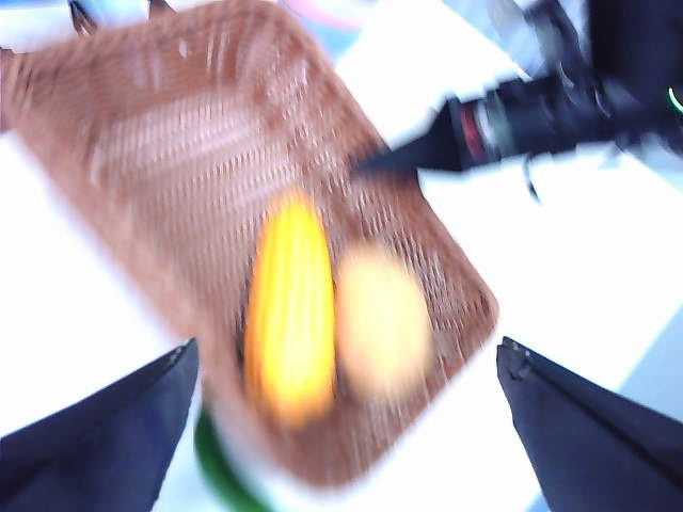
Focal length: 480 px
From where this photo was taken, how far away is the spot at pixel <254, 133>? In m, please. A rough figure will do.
It's about 0.40 m away.
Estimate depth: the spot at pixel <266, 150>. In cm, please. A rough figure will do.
It's roughly 39 cm from the lens.
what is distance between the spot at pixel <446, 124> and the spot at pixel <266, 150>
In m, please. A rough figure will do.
Estimated: 0.16 m.
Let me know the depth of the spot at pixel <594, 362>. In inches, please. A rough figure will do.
It's 21 in away.
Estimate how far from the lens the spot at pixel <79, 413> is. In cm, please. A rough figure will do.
It's about 9 cm away.
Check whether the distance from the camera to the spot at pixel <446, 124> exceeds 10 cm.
Yes.
